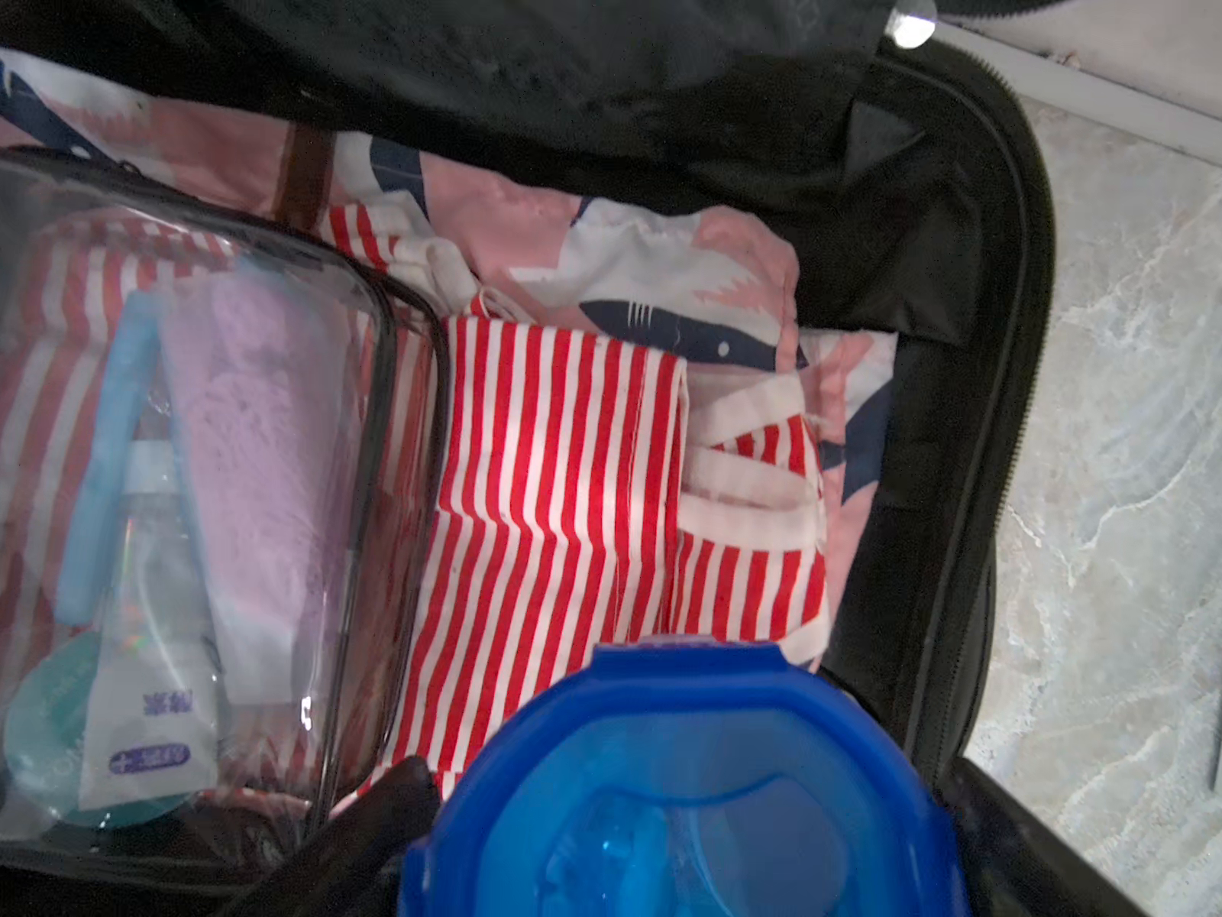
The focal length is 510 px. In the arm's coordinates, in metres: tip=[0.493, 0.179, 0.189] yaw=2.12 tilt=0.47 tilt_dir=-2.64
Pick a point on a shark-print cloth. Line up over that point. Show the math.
Shark-print cloth: at (665, 250)
Where the gripper would land: (660, 596)
Gap right in the image: about 0.002 m
Gap up in the image: about 0.129 m
Image right, in the arm's axes = (cos(yaw), sin(yaw)) = (cos(2.12), sin(2.12)) = (-0.522, 0.853)
Image up, in the arm's axes = (-sin(yaw), cos(yaw)) = (-0.853, -0.522)
Move = gap right * image right + gap up * image up = 0.002 * (-0.522, 0.853) + 0.129 * (-0.853, -0.522) = (-0.111, -0.066) m
Target = tip + move = (0.493, 0.179) + (-0.111, -0.066) = (0.382, 0.113) m
Distance to move = sqrt((-0.111)^2 + (-0.066)^2) = 0.129 m
Lined up before the move (within 0.02 m)? 0.129 >= 0.02, so no
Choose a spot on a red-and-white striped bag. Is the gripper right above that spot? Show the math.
Red-and-white striped bag: at (553, 491)
Where the gripper would land: (660, 596)
Gap right in the image: about -0.036 m
Gap up in the image: about 0.050 m
Image right, in the arm's axes = (cos(yaw), sin(yaw)) = (cos(2.12), sin(2.12)) = (-0.522, 0.853)
Image up, in the arm's axes = (-sin(yaw), cos(yaw)) = (-0.853, -0.522)
Move = gap right * image right + gap up * image up = -0.036 * (-0.522, 0.853) + 0.050 * (-0.853, -0.522) = (-0.024, -0.057) m
Target = tip + move = (0.493, 0.179) + (-0.024, -0.057) = (0.469, 0.122) m
Distance to move = sqrt((-0.024)^2 + (-0.057)^2) = 0.062 m
Lined up (within 0.02 m)? 0.062 >= 0.02, so no
